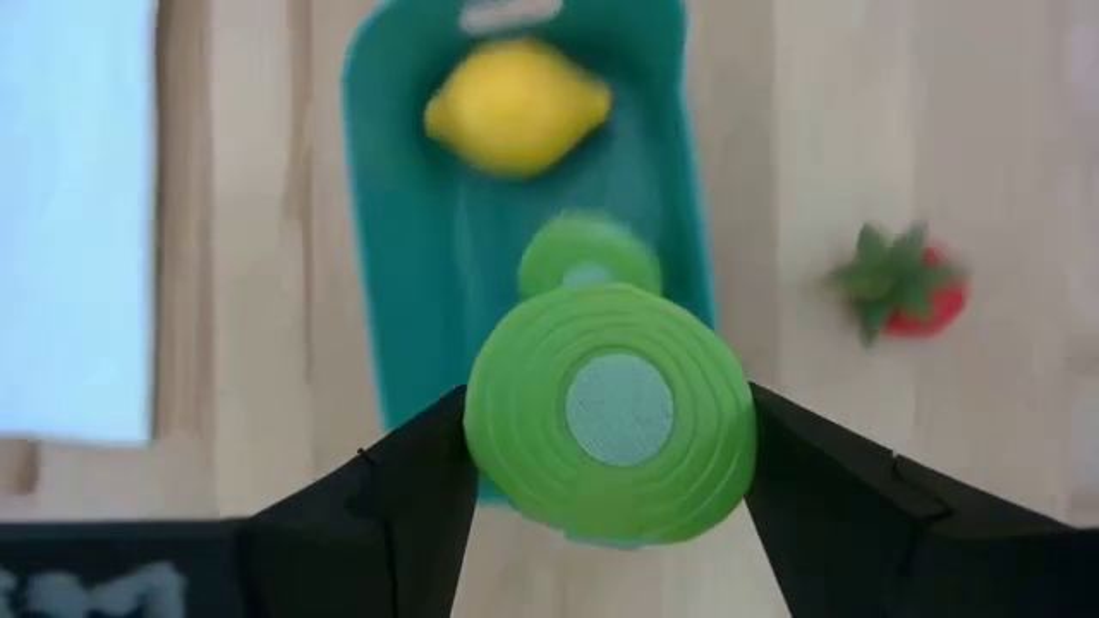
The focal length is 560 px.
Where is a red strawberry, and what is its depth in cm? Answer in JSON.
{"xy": [902, 282], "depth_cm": 17.0}
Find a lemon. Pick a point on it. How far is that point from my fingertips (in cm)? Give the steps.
Where the fingertips would meet: at (608, 408), depth ≈ 10.9 cm
Lemon: at (514, 105), depth ≈ 17.8 cm
Ahead = object depth - fingertip depth = 17.8 - 10.9 = 6.9 cm
Right of the fingertips ≈ -2.3 cm
Down from the fingertips ≈ -8.4 cm
Straight-line distance = sqrt(ahead^2 + right^2 + down^2) = sqrt(6.9^2 + (-2.3)^2 + (-8.4)^2) = 11.1 cm
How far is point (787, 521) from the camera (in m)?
0.084
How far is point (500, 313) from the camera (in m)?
0.217
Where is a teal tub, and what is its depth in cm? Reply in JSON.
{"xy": [514, 224], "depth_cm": 21.7}
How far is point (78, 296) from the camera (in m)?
0.245
